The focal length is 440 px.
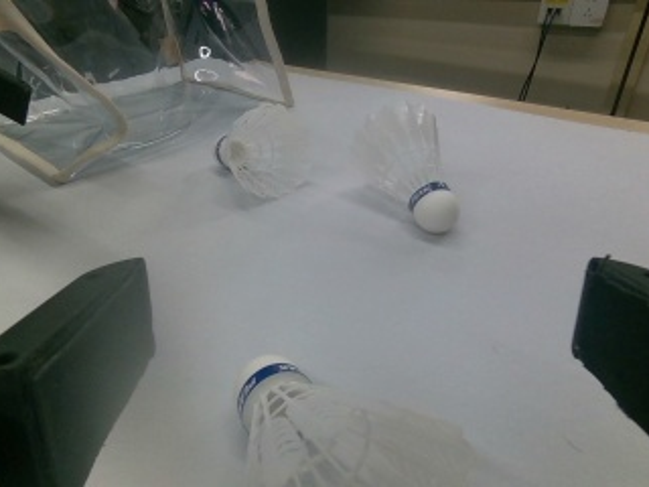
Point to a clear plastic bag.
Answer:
(94, 92)

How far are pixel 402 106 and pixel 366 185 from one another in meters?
0.061

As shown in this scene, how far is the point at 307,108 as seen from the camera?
1.505 ft

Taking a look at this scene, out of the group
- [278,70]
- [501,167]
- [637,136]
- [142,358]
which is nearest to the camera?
[142,358]

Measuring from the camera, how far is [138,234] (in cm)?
27.0

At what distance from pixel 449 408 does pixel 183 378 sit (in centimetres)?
10.4

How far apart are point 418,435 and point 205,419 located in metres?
0.077

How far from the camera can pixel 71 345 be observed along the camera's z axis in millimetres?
58

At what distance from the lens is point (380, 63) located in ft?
5.828

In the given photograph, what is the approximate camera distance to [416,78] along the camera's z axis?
66.84 inches

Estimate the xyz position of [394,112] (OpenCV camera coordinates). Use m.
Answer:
(0.043, -0.080, 0.269)

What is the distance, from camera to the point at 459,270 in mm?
227

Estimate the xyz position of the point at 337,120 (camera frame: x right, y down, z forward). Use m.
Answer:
(0.013, -0.119, 0.427)

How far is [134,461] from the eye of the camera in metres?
0.150

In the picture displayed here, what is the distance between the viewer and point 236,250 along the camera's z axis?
9.86 inches

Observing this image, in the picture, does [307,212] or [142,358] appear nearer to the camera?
[142,358]

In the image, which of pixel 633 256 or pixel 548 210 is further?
pixel 548 210

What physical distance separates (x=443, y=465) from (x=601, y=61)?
1515 mm
